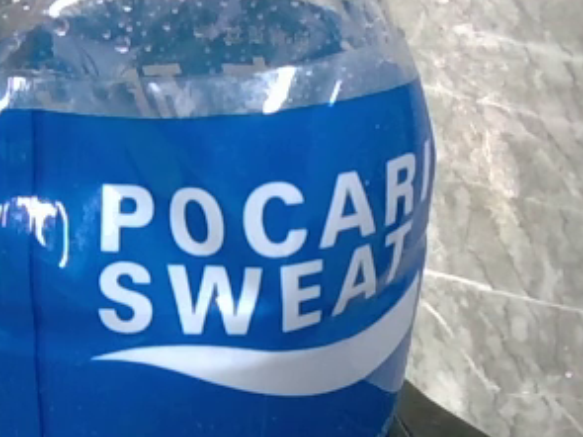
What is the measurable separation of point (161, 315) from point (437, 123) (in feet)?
0.946

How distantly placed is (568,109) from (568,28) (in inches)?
1.40

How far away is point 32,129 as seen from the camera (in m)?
0.065

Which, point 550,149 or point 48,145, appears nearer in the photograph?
point 48,145

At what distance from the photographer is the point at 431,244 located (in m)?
0.330

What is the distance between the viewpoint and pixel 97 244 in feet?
0.211

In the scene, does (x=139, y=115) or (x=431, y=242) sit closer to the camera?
(x=139, y=115)

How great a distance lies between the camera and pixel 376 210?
0.069 m

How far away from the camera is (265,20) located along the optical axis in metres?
0.066

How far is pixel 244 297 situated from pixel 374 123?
0.018 metres

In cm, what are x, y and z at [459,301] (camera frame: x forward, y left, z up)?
(32.3, -6.8, -3.4)

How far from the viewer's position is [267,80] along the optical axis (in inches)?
2.52

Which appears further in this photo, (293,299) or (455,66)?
(455,66)

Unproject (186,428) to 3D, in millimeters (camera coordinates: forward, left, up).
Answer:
(66, 9, -18)

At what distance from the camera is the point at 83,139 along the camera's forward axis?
6.4cm

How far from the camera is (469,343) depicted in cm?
32.0

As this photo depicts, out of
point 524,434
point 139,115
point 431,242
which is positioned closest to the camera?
point 139,115

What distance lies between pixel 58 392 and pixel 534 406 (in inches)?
10.93

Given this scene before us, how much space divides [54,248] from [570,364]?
0.286 metres

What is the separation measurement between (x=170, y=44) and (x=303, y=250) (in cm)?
2.0

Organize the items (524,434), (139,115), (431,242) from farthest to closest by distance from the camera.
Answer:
(431,242), (524,434), (139,115)

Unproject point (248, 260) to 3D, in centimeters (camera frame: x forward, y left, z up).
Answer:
(6.4, 0.4, -0.3)

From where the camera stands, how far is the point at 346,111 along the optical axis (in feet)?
0.214
